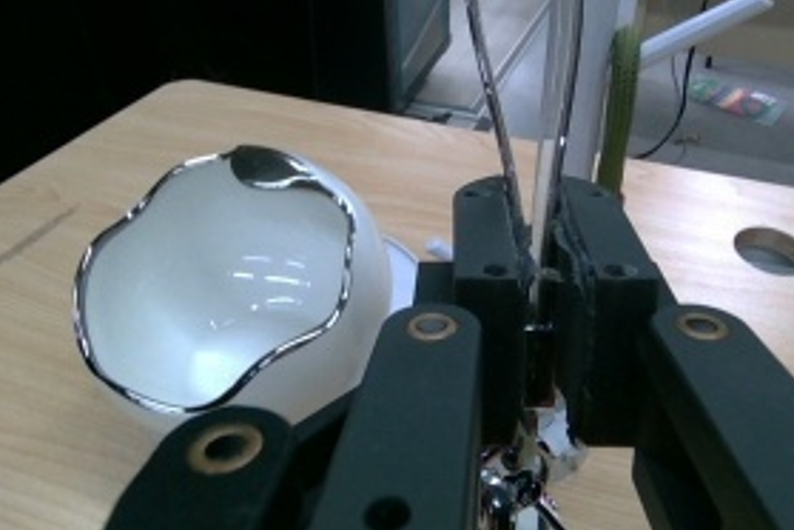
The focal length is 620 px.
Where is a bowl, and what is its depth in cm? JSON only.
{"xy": [234, 283], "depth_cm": 31.7}
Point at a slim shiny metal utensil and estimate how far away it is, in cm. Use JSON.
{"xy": [522, 27], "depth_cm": 245.0}
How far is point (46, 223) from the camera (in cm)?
42.2
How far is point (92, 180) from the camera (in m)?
0.463
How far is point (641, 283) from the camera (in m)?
0.077
